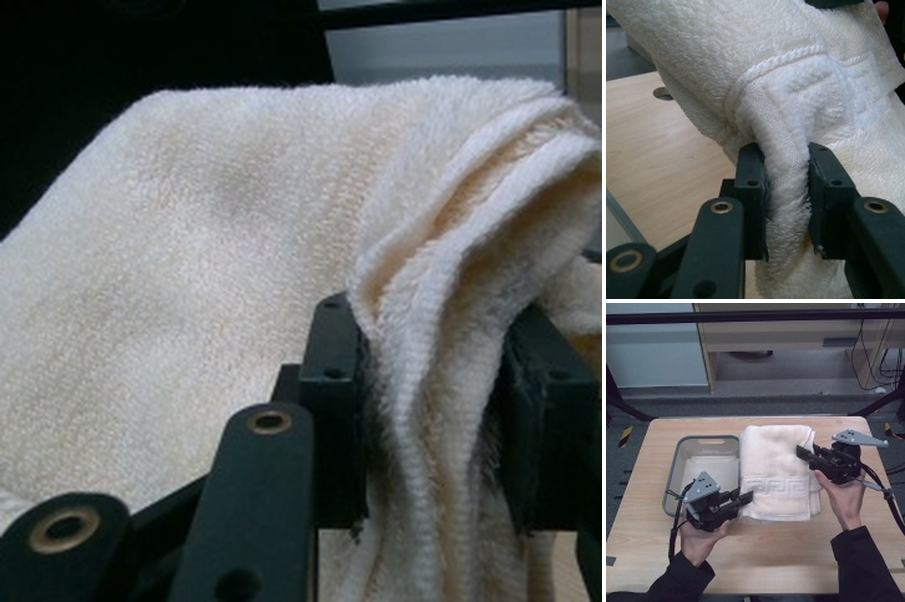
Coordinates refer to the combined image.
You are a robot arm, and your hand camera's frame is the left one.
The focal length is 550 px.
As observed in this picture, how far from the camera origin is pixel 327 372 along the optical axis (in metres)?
0.07

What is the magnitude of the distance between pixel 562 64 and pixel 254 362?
1.41m

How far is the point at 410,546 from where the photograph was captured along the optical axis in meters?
0.07

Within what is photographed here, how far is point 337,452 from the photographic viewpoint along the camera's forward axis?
0.07 metres

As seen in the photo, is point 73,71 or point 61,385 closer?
point 61,385

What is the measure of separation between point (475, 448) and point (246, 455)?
3.4 centimetres

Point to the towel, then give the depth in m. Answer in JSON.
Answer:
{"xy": [222, 290], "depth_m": 0.107}

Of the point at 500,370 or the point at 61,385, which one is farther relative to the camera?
the point at 61,385

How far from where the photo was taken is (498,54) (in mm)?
1288

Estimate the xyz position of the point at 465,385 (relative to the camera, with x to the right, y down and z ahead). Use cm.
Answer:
(2.4, 1.2, 7.7)

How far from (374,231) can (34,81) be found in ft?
3.88

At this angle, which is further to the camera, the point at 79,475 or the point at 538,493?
the point at 79,475

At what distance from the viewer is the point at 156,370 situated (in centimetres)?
10.5

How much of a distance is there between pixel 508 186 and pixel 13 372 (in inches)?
3.97

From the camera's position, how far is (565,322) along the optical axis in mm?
89

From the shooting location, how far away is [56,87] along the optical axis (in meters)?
1.11

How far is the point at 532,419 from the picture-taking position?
69 mm

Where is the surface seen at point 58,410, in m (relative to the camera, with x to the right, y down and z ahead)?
(-0.044, 0.020, 0.107)
